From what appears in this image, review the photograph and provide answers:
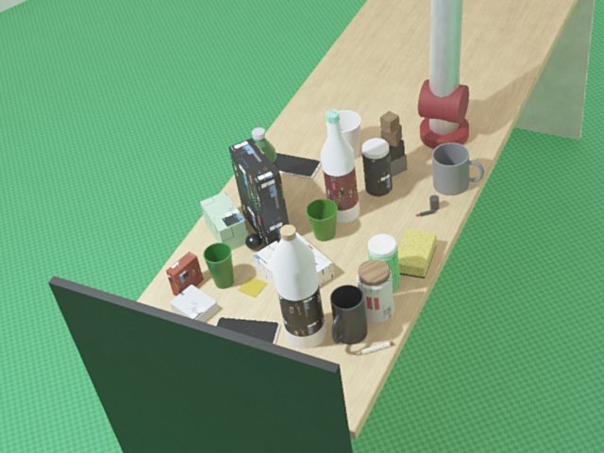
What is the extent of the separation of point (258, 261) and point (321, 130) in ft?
1.748

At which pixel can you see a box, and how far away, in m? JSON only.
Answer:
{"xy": [194, 304], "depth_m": 2.158}

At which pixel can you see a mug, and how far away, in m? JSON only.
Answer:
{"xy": [452, 169], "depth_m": 2.298}

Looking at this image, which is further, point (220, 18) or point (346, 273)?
point (220, 18)

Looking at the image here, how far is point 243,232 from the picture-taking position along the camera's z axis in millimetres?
2291

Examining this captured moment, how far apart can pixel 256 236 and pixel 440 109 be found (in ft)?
1.857

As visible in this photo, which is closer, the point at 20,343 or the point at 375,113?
the point at 375,113

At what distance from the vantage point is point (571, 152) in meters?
3.502

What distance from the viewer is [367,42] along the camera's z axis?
2.880 metres

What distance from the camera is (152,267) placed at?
10.925 ft

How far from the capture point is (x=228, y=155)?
146.66 inches

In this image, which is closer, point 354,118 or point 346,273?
point 346,273

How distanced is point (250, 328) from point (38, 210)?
1.764m

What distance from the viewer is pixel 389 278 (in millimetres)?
2027

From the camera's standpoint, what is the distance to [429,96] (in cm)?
241.2

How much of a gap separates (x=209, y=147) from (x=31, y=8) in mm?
1564

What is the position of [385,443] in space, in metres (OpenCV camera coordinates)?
(0.234, 0.607, 2.712)

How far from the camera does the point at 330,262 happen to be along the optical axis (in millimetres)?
2178

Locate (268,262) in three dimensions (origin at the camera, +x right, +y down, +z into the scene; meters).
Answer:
(-0.076, 0.083, 2.201)
